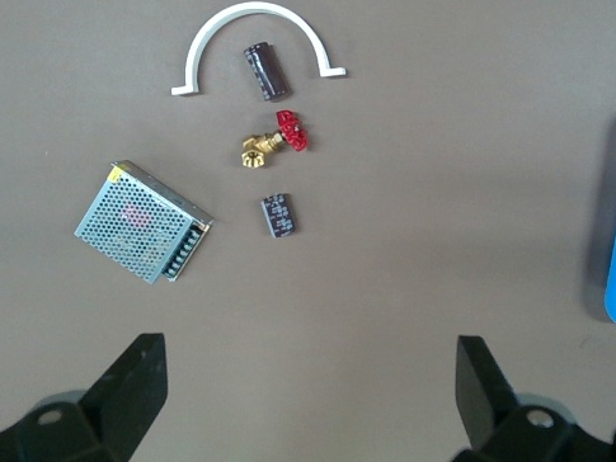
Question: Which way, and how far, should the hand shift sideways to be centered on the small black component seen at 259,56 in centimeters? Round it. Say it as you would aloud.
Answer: left by eight centimetres

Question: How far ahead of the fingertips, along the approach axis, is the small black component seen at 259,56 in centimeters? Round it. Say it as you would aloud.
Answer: forty centimetres

